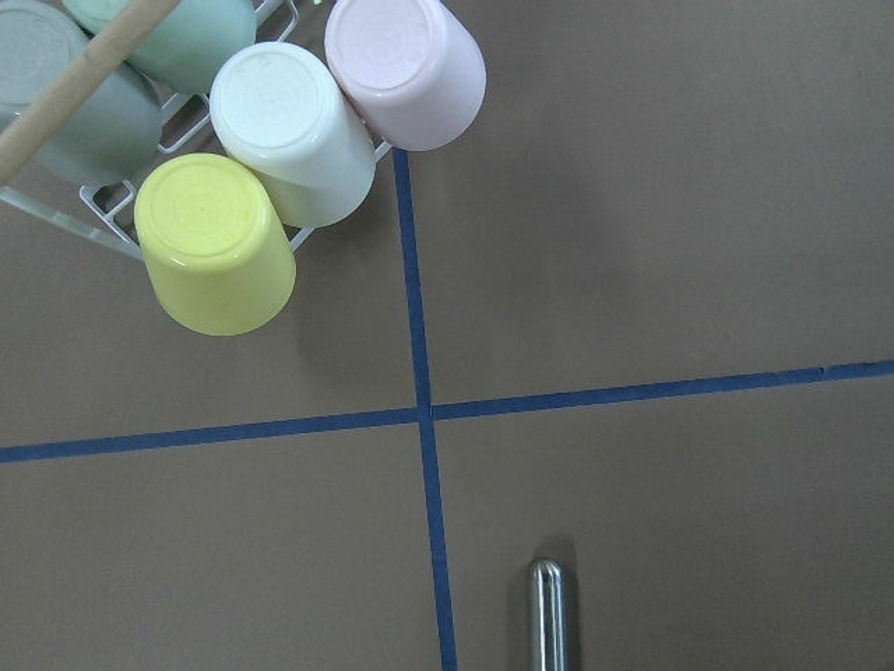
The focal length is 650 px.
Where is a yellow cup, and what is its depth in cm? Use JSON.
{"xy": [218, 257], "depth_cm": 28.3}
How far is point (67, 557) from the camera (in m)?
0.422
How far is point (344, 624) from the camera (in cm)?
41.7
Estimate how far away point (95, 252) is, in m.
0.439
